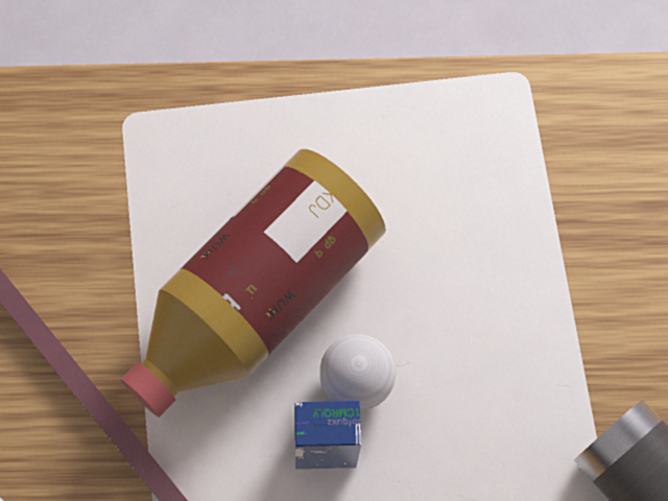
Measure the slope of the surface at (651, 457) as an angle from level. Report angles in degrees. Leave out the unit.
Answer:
1
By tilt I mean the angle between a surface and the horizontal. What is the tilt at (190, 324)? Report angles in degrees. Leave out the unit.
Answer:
34
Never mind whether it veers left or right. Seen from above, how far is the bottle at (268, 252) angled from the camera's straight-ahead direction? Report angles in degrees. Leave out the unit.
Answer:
38
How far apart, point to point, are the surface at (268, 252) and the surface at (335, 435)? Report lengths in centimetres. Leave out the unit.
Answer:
10.6
